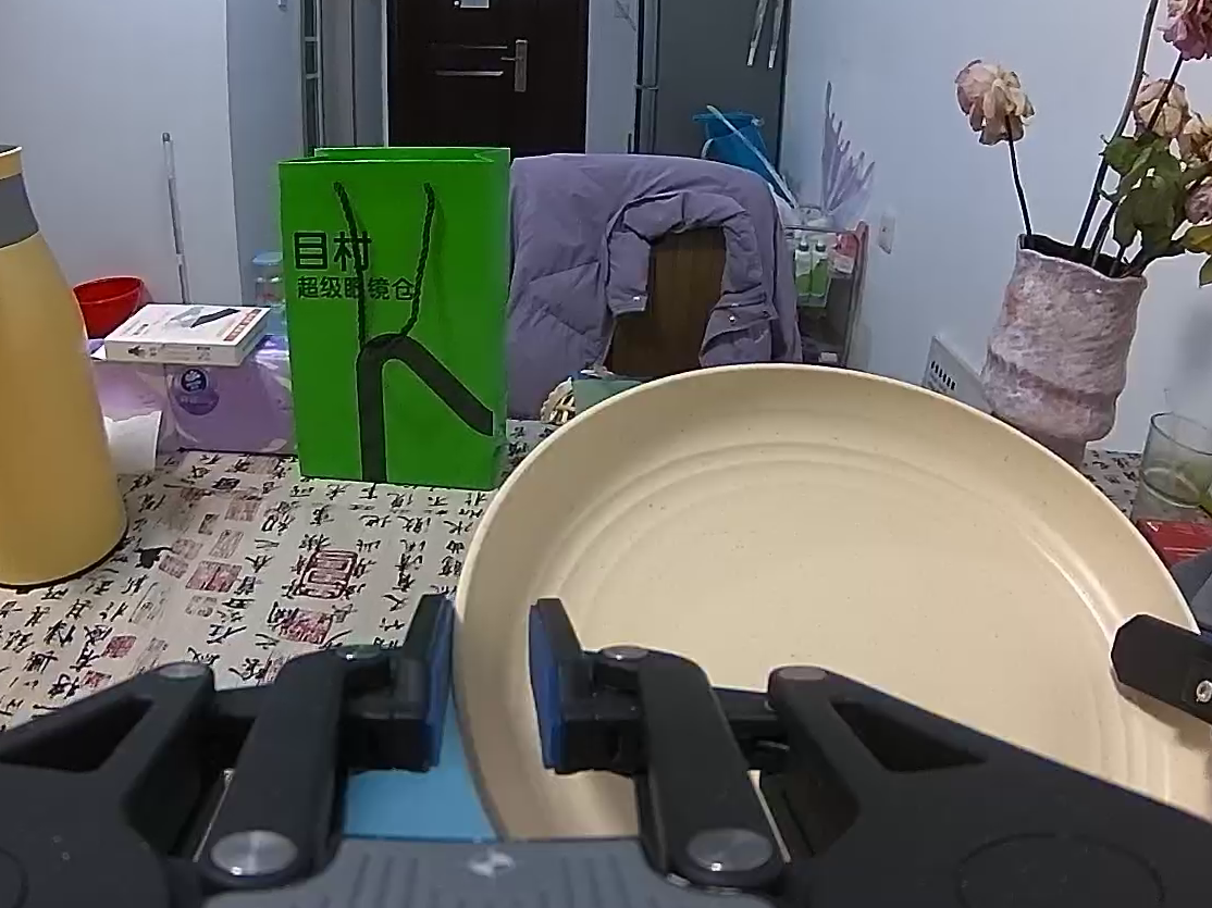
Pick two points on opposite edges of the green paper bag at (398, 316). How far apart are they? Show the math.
Actual size ≈ 18.4 cm
Endpoints: (286, 315), (506, 318)
Size in the image = √((506 − 286)² + (318 − 315)²) = 220 px
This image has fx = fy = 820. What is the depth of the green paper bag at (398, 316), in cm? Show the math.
Distance from the camera = focal length × actual size ÷ size in the image = 820 × 18.4 ÷ 220 = 68.6 cm
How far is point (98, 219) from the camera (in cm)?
287.7
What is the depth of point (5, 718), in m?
0.424
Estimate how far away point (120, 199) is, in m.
2.841
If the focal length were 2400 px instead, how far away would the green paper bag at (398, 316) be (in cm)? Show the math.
Distance from the camera = focal length × actual size ÷ size in the image = 2400 × 18.4 ÷ 220 = 200.7 cm
